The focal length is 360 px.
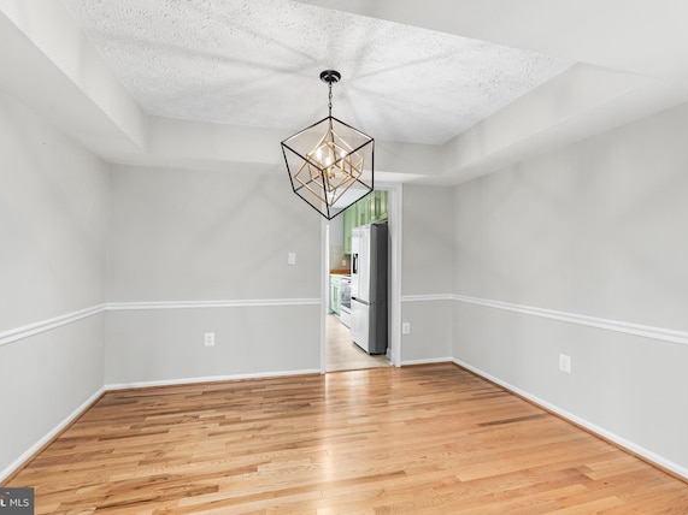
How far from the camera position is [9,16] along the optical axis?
124cm

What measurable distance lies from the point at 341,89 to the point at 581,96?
4.84 feet

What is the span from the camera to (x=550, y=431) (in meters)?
2.58

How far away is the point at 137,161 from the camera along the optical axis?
319 centimetres

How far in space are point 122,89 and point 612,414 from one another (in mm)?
3945

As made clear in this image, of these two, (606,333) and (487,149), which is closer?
(606,333)

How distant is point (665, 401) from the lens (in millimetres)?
2147

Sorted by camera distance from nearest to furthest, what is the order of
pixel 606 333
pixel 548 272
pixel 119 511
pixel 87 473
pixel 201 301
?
pixel 119 511, pixel 87 473, pixel 606 333, pixel 548 272, pixel 201 301

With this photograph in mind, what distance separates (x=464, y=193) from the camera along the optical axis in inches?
160

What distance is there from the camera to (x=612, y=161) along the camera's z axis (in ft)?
8.08

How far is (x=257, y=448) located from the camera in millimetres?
2283

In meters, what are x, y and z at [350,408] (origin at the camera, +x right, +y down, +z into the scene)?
(0.05, 1.23, 2.91)

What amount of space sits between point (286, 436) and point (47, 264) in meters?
1.94

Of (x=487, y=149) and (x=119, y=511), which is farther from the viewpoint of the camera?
(x=487, y=149)

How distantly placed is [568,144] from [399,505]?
8.95 ft

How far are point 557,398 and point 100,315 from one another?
3924mm

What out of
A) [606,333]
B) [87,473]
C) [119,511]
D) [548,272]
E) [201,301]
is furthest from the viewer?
[201,301]

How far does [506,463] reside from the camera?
7.08 feet

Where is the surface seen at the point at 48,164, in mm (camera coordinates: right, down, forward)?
(-1911, -604, 2272)

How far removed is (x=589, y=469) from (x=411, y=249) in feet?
8.16

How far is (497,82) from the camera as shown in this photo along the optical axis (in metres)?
2.38

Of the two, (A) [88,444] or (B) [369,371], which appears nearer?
(A) [88,444]

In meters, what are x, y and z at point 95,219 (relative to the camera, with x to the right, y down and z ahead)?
(-2.12, -0.32, 3.01)
